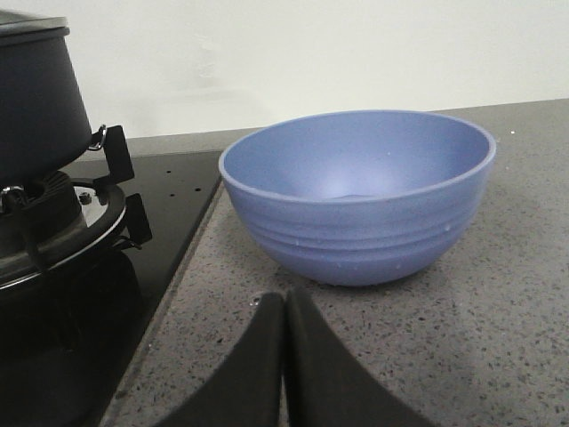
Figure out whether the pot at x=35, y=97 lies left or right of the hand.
Left.
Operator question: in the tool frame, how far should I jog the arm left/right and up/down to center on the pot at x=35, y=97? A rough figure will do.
Left: 15 cm / up: 4 cm.
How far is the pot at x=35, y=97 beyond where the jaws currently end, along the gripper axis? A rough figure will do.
18 cm.
